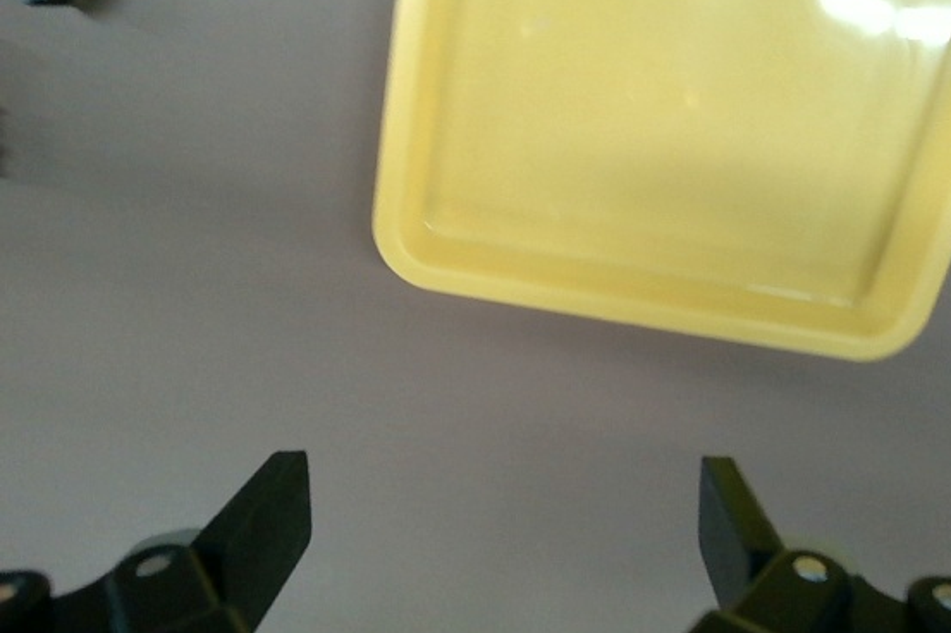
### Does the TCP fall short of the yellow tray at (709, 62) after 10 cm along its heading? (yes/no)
yes

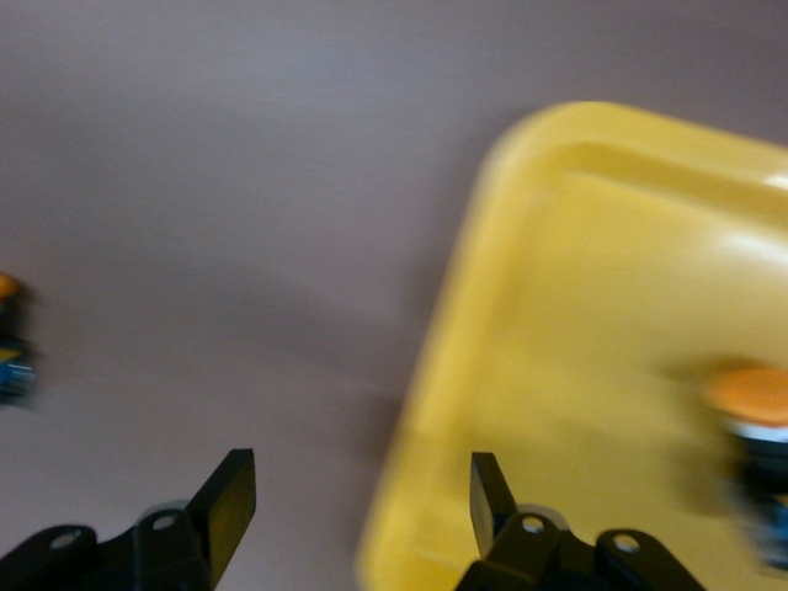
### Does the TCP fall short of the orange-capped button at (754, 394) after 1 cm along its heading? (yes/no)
yes

